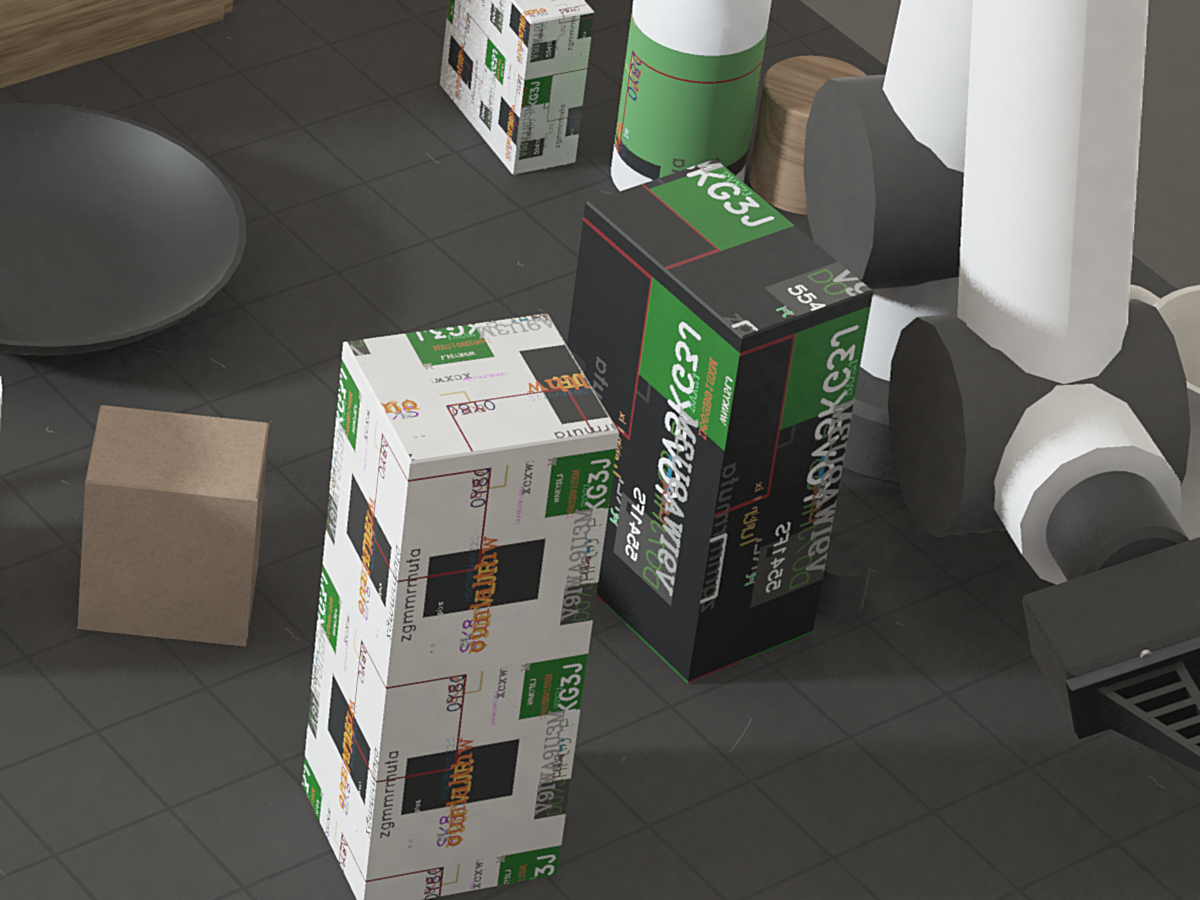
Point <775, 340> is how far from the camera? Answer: 1.67 meters
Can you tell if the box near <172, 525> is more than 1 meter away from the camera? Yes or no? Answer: Yes
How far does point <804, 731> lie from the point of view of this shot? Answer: 1.74 meters
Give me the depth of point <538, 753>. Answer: 1.62 meters
